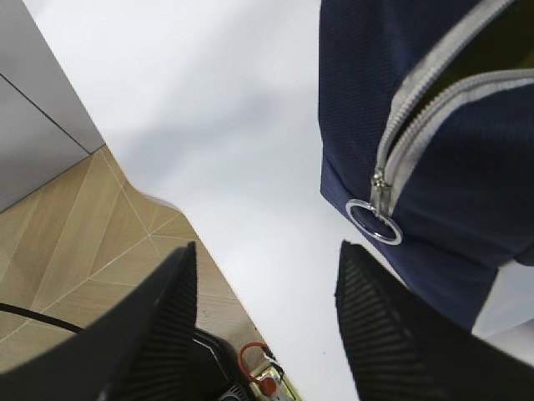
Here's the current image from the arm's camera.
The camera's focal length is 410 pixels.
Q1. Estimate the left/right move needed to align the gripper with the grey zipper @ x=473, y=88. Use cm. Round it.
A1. Right: 6 cm.

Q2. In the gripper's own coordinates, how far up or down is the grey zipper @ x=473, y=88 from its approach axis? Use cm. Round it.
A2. Up: 5 cm.

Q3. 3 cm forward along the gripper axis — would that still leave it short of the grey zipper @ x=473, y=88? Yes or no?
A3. No.

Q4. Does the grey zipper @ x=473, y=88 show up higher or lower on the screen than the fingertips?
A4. Higher.

